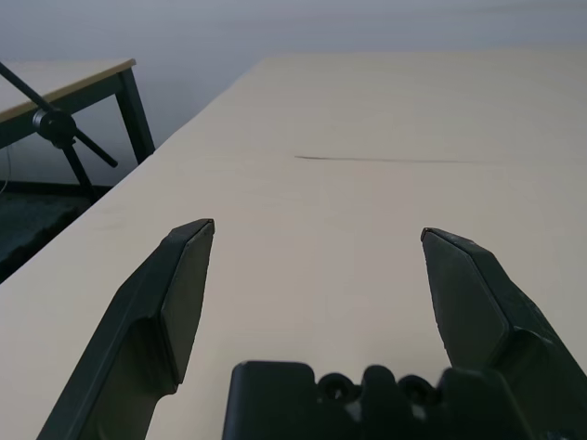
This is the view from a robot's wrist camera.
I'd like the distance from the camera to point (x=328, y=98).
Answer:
About 57.0 cm.
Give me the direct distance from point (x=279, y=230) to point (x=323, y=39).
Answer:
About 97.4 cm.
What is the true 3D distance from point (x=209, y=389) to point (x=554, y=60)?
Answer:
About 72.3 cm.
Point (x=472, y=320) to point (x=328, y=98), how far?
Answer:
About 52.6 cm.
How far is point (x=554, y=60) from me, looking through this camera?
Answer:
About 60.5 cm.
